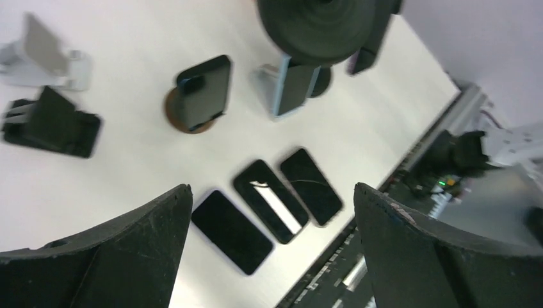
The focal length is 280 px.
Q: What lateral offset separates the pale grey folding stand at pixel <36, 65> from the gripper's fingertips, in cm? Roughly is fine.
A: Left: 31 centimetres.
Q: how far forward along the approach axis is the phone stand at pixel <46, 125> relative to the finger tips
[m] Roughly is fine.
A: 0.17 metres.
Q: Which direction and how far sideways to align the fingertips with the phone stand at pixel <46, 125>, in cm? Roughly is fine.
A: Left: 29 centimetres.
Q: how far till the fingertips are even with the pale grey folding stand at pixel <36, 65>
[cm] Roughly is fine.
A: 24 centimetres.
